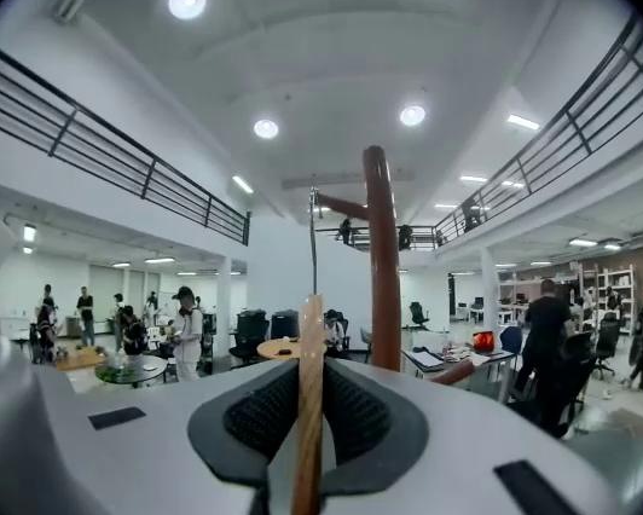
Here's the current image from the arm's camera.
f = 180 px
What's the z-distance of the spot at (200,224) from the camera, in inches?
133.8 inches
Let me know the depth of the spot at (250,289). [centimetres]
483.1 centimetres
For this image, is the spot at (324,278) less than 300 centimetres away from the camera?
no
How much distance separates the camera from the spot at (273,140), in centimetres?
509.3 centimetres
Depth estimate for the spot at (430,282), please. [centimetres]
679.0 centimetres
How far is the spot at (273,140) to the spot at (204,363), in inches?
251.9 inches
